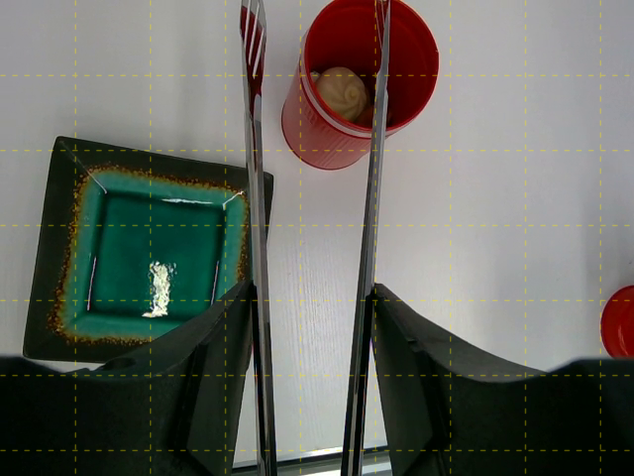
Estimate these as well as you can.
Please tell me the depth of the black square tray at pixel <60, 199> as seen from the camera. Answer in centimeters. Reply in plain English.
Depth: 35.6 centimeters.
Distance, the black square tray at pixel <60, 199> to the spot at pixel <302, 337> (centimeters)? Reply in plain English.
About 27.4 centimeters, straight-line.
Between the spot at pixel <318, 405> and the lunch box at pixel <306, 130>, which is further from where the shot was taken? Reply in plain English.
The spot at pixel <318, 405> is farther.
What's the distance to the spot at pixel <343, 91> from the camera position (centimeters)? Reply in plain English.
It's 37.1 centimeters away.
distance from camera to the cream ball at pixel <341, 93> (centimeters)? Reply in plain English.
About 37.0 centimeters from the camera.
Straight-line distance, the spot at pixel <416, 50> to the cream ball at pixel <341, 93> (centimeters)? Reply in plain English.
Estimated: 8.3 centimeters.
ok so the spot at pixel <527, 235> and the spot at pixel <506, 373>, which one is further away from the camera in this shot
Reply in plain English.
the spot at pixel <527, 235>
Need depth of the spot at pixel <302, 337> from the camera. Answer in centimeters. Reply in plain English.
It's roughly 42.5 centimeters from the lens.
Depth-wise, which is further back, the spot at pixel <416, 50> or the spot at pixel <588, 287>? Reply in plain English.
The spot at pixel <588, 287> is further.
